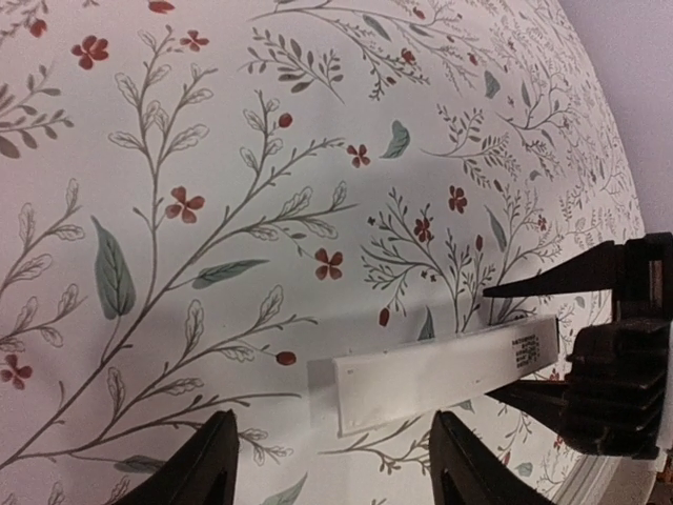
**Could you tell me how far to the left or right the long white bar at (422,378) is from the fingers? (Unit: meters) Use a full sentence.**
Centering the tool tip on the long white bar at (422,378) calls for a sideways translation of 0.034 m to the right.

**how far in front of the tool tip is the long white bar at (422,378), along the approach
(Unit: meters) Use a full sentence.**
The gripper's remaining advance to be level with the long white bar at (422,378) is 0.035 m.

